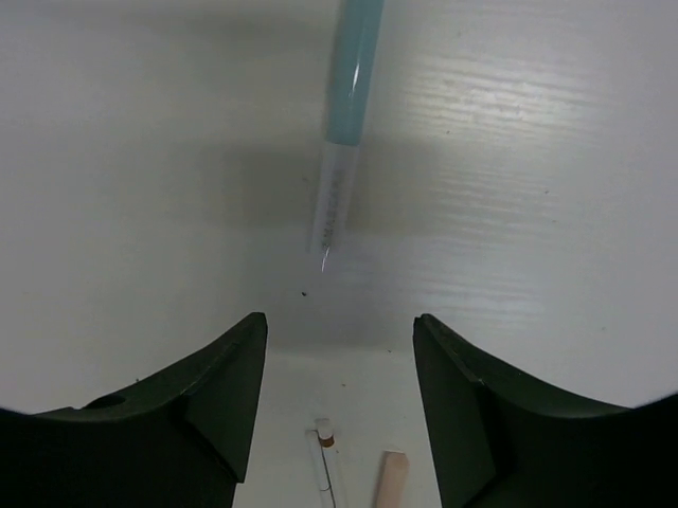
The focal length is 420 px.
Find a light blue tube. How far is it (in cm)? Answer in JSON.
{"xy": [358, 29], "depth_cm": 15.3}
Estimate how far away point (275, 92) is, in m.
0.165
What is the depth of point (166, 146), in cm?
17.5
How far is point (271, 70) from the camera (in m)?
0.161
